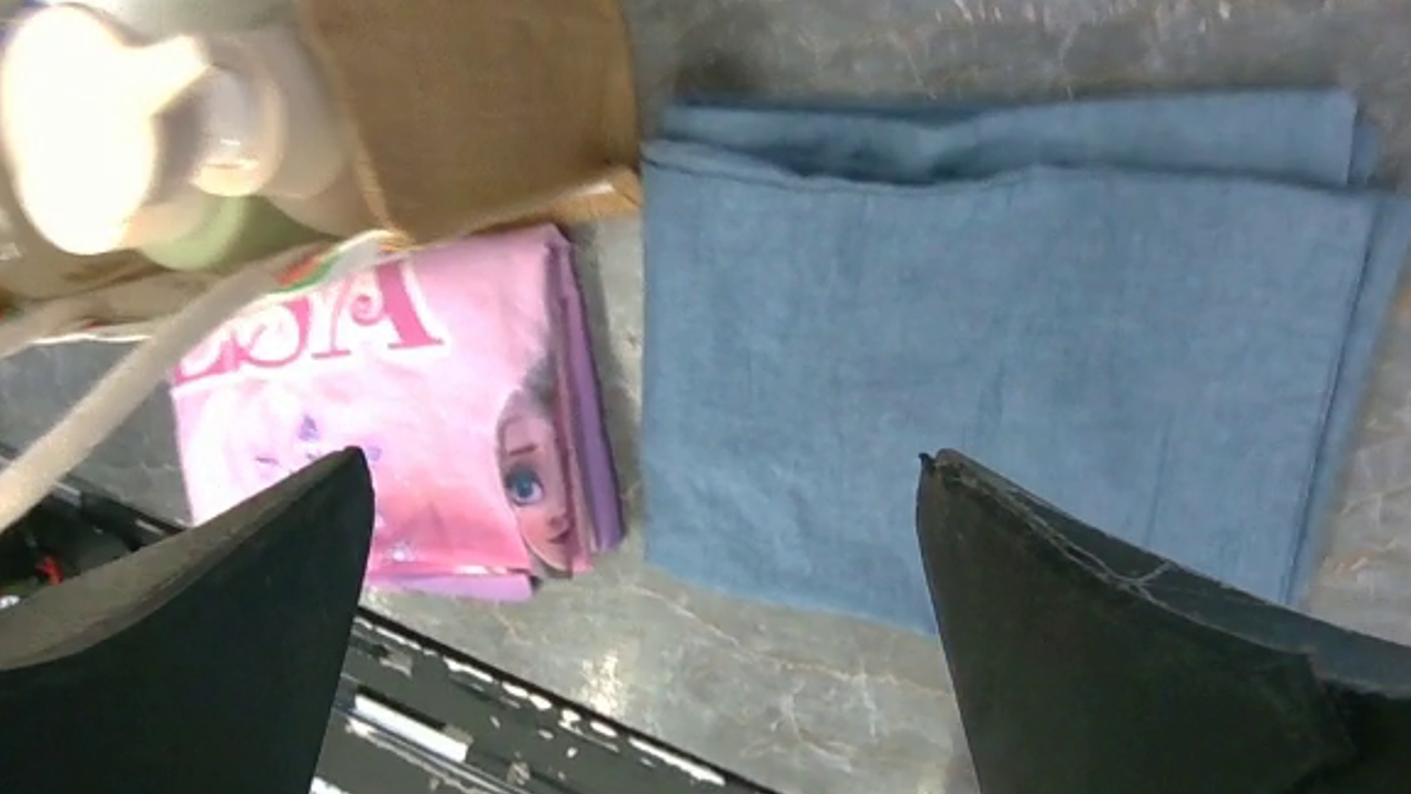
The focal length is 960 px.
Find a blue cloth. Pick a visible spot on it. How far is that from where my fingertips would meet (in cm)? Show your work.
Where the fingertips would meet: pixel (639, 481), depth ≈ 14.9 cm
Blue cloth: pixel (1123, 302), depth ≈ 30.3 cm
Forward = object depth − fingertip depth = 30.3 − 14.9 = 15.4 cm
Right of the fingertips ≈ 15.2 cm
Down from the fingertips ≈ -3.9 cm
Distance = √(forward² + right² + down²) = √(15.4² + 15.2² + (-3.9)²) = 22.0 cm
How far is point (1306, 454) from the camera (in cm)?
29.1
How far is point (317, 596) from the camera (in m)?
0.12
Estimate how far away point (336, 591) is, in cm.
13.3
